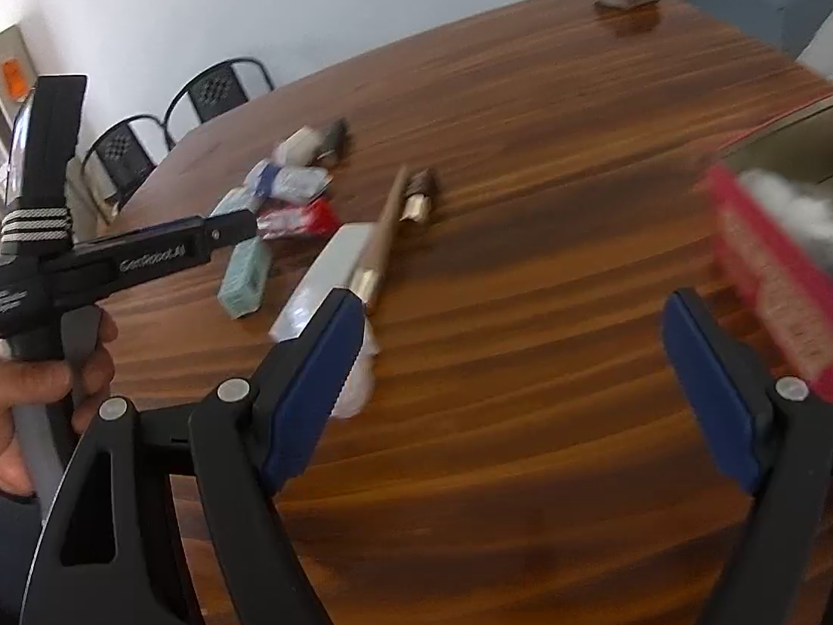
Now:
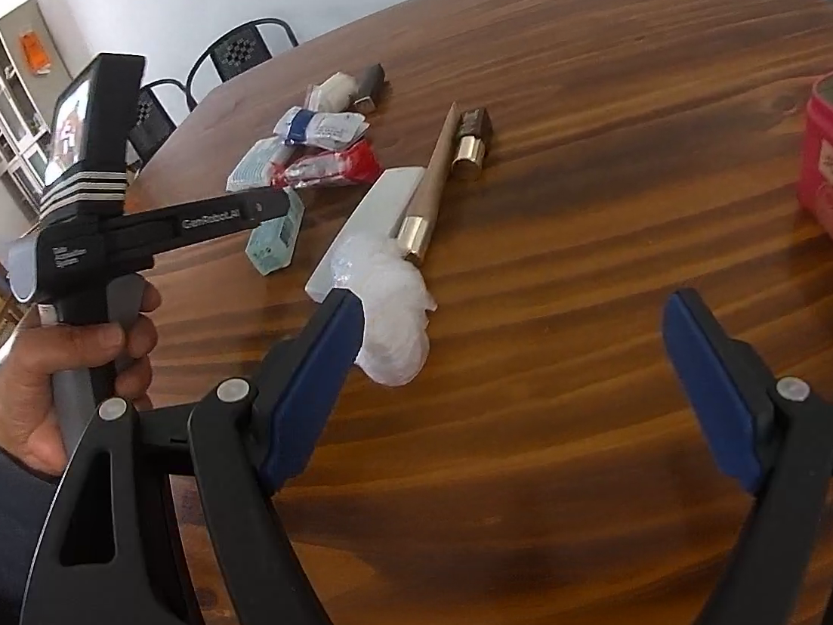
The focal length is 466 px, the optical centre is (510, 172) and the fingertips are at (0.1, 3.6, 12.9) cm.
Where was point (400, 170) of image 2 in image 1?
[354, 225]
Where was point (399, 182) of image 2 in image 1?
[353, 237]
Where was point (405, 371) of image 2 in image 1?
[354, 405]
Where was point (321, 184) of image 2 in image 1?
[286, 236]
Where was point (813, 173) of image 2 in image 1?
[716, 233]
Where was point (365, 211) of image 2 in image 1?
[323, 262]
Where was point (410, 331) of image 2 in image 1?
[356, 372]
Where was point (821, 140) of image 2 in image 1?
[722, 204]
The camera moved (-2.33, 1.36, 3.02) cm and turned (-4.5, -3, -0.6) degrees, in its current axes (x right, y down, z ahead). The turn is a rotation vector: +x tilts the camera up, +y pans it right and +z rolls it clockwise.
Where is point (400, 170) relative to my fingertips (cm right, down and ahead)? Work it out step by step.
Same point in image 1: (354, 225)
Lens distortion: too large to triangulate
Estimated depth ≈ 29.5 cm
Right of the camera = (x - centre x) · depth / focal length = (400 - 510) · 29.5 / 466 = -7.0 cm
Down from the camera = (y - centre y) · depth / focal length = (170 - 172) · 29.5 / 466 = -0.1 cm
From the fingertips = (right, down, depth) - fingertips = (-7.0, -0.1, 29.5) - (0.1, 3.6, 12.9) = (-7.1, -3.7, 16.6) cm
Between the fingers? no
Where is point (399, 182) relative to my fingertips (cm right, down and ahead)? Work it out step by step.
Same point in image 1: (353, 237)
Lens distortion: too large to triangulate
Estimated depth ≈ 28.5 cm
Right of the camera = (x - centre x) · depth / focal length = (399 - 510) · 28.5 / 466 = -6.8 cm
Down from the camera = (y - centre y) · depth / focal length = (182 - 172) · 28.5 / 466 = 0.6 cm
From the fingertips = (right, down, depth) - fingertips = (-6.8, 0.6, 28.5) - (0.1, 3.6, 12.9) = (-6.9, -3.0, 15.6) cm
Between the fingers? no
